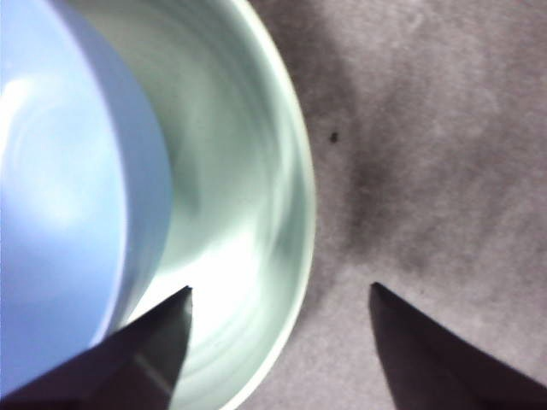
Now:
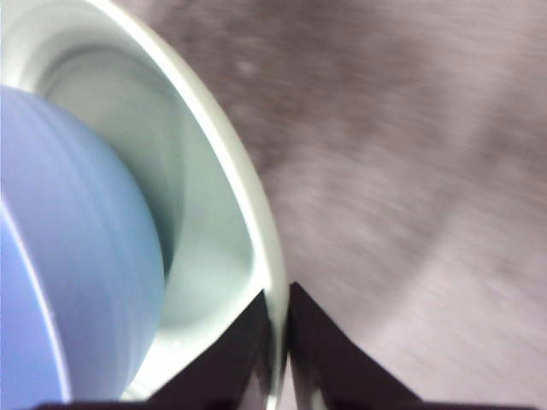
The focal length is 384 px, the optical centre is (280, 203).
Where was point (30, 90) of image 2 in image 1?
out of view
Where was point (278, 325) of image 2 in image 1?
moved
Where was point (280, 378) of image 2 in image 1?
moved
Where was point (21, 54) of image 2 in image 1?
out of view
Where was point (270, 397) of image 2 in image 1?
moved
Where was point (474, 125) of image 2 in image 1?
out of view
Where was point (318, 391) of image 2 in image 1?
on the gripper
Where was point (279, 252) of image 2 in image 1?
moved
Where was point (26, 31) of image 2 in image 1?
out of view
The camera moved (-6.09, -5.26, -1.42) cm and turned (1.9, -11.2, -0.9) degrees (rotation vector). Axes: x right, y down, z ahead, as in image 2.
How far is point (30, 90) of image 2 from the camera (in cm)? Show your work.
In image 1: out of view, so can't triangulate
Depth ≈ 13.1 cm
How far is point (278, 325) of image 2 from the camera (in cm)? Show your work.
In image 1: it moved, so can't triangulate
Depth ≈ 10.2 cm
